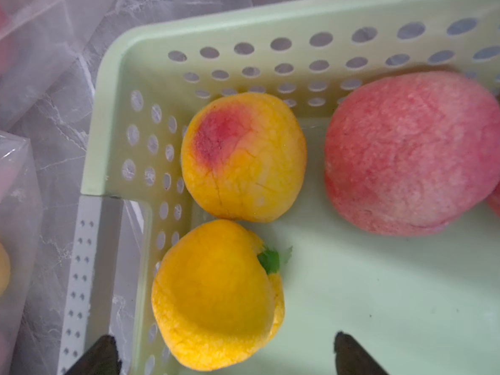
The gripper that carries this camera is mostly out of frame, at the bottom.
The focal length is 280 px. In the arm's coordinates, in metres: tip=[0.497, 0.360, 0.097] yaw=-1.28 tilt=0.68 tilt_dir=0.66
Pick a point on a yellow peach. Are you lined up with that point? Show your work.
Yellow peach: pixel (217, 297)
Going straight down, the gripper lands at: (241, 331)
Error right in the image ≈ -0.010 m
Error up in the image ≈ 0.012 m
Image right, in the arm's axes = (cos(yaw), sin(yaw)) = (cos(-1.28), sin(-1.28)) = (0.287, -0.958)
Image up, in the arm's axes = (-sin(yaw), cos(yaw)) = (0.958, 0.287)
Move = error right · image right + error up · image up = -0.010 · (0.287, -0.958) + 0.012 · (0.958, 0.287) = (0.009, 0.013) m
Target = tip + move = (0.497, 0.360) + (0.009, 0.013) = (0.506, 0.373) m
Distance to move = √(0.009² + 0.013²) = 0.016 m
Lined up (within 0.02 m)? 0.016 < 0.02, so yes
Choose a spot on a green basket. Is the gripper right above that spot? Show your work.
Green basket: pixel (311, 8)
Going straight down, the gripper lands at: (241, 331)
Error right in the image ≈ 0.031 m
Error up in the image ≈ 0.108 m
Image right, in the arm's axes = (cos(yaw), sin(yaw)) = (cos(-1.28), sin(-1.28)) = (0.287, -0.958)
Image up, in the arm's axes = (-sin(yaw), cos(yaw)) = (0.958, 0.287)
Move = error right · image right + error up · image up = 0.031 · (0.287, -0.958) + 0.108 · (0.958, 0.287) = (0.112, 0.001) m
Target = tip + move = (0.497, 0.360) + (0.112, 0.001) = (0.609, 0.361) m
Distance to move = √(0.112² + 0.001²) = 0.112 m
Lined up (within 0.02 m)? 0.112 ≥ 0.02, so no
